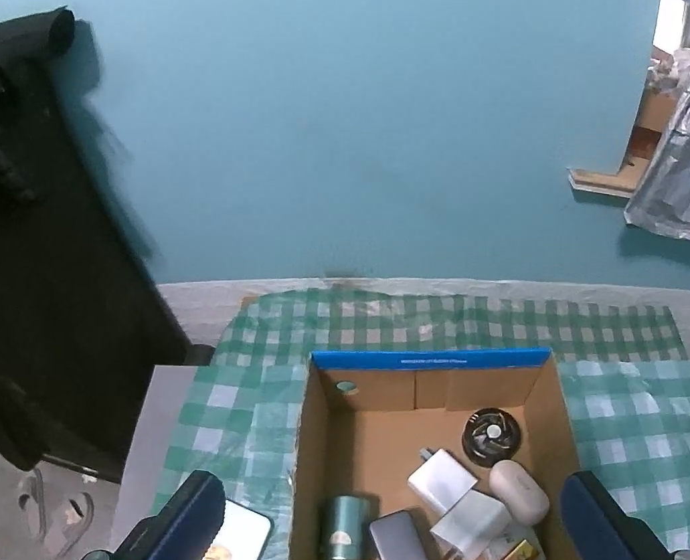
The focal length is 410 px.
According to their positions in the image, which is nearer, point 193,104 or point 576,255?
point 193,104

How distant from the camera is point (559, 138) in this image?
644 mm

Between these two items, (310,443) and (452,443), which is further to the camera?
(452,443)

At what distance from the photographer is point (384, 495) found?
361 millimetres

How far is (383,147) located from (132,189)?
22.11 inches

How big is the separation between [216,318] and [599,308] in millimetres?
1032

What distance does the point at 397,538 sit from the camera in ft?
0.974

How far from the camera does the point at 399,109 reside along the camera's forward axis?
66.6 centimetres

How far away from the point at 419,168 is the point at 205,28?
47.1 centimetres

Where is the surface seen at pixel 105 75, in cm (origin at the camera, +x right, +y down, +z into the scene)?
(-47.1, -41.9, 63.4)

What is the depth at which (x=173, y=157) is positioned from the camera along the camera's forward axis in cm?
77.5

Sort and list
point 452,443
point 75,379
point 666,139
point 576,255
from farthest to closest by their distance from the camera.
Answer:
point 576,255
point 75,379
point 666,139
point 452,443

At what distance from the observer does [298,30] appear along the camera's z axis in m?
0.580

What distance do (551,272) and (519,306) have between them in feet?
0.372

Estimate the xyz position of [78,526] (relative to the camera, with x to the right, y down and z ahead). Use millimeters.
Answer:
(-915, 741, 958)

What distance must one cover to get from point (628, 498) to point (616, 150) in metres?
0.618

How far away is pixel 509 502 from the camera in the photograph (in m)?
0.308

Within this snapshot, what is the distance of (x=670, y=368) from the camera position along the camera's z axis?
1.343 feet

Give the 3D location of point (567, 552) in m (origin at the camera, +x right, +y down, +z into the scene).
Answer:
(0.179, 0.215, 0.241)

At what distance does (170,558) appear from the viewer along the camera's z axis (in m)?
0.070

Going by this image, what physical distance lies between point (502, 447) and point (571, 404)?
120 mm

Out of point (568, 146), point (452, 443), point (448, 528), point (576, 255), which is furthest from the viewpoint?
point (576, 255)

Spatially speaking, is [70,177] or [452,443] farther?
[70,177]
